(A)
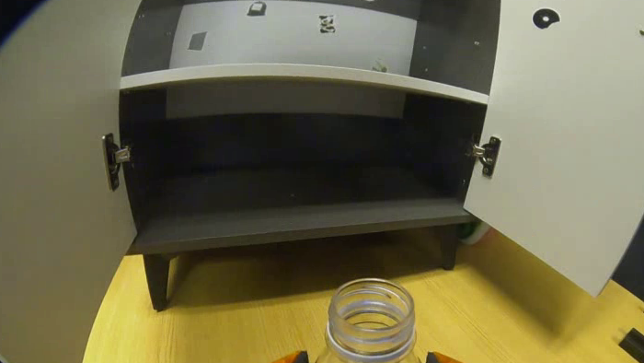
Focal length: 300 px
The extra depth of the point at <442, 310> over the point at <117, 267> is 11.4 cm.
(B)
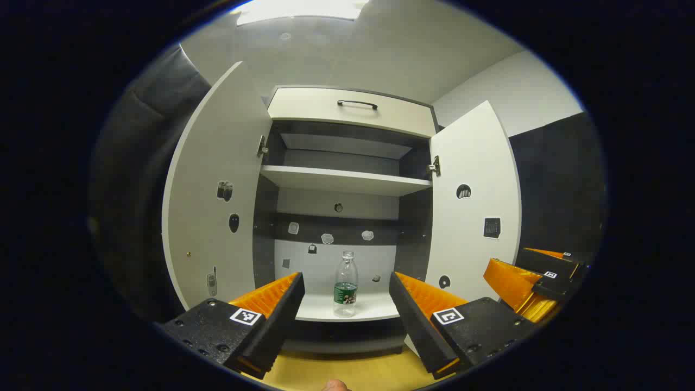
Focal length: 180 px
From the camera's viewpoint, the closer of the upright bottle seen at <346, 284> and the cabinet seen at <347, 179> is the upright bottle.
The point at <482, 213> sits 25.1 cm from the camera.
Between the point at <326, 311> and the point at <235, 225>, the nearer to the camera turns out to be the point at <235, 225>.
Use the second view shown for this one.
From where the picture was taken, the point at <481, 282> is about 20.4 cm away.
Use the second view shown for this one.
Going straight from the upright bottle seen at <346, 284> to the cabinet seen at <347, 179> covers 30.8 cm.
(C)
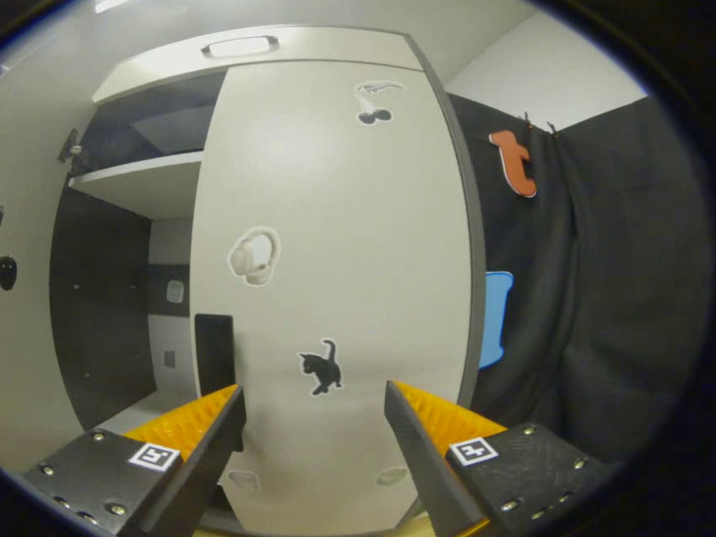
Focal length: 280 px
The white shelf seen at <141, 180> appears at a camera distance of 25.1 cm.
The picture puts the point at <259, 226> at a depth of 20.8 cm.
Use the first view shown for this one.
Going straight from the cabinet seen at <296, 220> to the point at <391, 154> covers 34.1 cm.
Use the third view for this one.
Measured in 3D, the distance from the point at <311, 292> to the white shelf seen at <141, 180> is 29.0 cm.
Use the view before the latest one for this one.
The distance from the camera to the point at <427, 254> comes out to 41.8 cm.
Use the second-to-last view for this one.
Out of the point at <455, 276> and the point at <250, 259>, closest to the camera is the point at <455, 276>.
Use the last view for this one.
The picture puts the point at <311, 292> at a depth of 21.4 cm.
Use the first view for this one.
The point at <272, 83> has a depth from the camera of 50.5 cm.
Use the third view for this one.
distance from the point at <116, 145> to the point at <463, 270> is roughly 54.0 cm
